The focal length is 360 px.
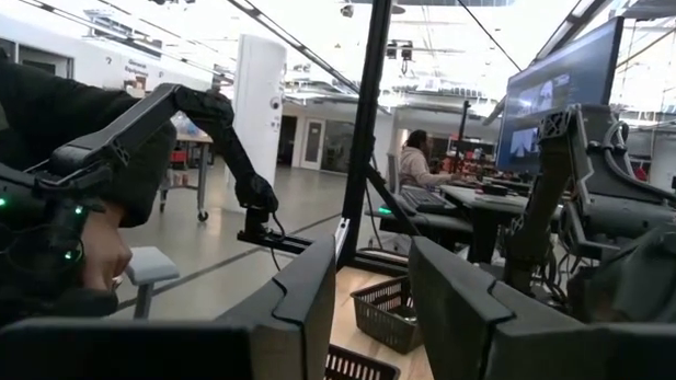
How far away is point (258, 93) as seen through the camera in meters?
4.367

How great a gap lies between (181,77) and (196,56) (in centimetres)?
39.4

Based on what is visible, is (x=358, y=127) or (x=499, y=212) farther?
(x=499, y=212)

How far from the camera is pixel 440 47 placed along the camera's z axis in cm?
486.2

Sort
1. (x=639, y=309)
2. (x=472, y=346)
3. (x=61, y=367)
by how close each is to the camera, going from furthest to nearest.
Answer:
(x=639, y=309) → (x=472, y=346) → (x=61, y=367)

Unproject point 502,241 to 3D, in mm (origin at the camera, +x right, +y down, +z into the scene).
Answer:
(337, 106, 725)

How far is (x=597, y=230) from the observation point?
0.295 meters

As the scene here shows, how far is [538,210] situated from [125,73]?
18.946 ft

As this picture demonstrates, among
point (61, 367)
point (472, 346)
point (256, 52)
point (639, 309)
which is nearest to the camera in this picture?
point (61, 367)

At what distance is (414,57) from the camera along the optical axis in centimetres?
503.2

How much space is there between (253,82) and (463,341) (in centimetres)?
459.4

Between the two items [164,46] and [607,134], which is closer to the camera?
[607,134]

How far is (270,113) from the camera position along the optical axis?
4464mm

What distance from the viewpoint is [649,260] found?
0.223 meters

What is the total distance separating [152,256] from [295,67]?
4931 millimetres

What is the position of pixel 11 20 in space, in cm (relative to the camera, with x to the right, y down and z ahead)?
(-387.7, -201.7, 422.4)

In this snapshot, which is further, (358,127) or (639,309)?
(358,127)

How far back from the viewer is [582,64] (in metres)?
1.034

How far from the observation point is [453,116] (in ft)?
16.836

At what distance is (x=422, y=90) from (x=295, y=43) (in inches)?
76.09

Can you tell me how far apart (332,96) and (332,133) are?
1.792 ft

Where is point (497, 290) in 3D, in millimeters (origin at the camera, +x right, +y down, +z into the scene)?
(31, 20, 69)

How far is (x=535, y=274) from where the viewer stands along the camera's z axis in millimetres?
704
